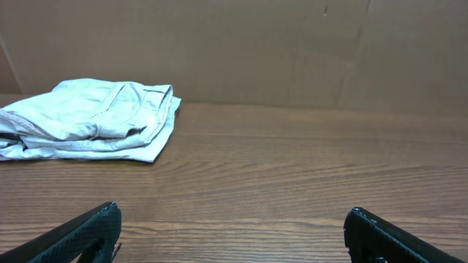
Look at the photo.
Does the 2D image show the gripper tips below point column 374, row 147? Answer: Yes
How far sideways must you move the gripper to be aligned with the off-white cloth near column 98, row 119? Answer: Left 0.240 meters
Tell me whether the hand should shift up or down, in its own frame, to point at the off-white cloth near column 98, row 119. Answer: Down
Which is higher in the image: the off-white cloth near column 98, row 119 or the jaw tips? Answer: The off-white cloth near column 98, row 119
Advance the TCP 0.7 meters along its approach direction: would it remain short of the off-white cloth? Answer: No
